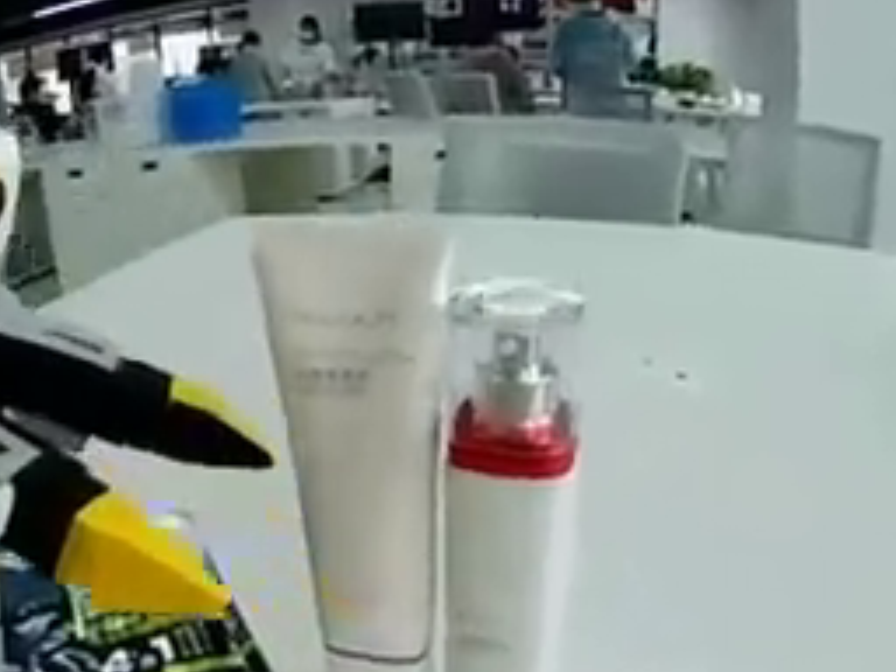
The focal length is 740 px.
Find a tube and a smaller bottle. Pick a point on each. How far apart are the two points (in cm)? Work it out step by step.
Tube: at (358, 285), depth ~ 21.0 cm
Smaller bottle: at (516, 414), depth ~ 21.0 cm
Gap in the image plane ~ 5.9 cm
Depth gap = 21.0 - 21.0 = 0.0 cm
Straight-line distance = sqrt(gap in the image plane**2 + depth gap**2) = sqrt(5.9**2 + 0.0**2) = 5.9 cm
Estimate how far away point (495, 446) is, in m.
0.21
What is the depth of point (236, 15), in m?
5.21
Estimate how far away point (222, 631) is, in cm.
32.1
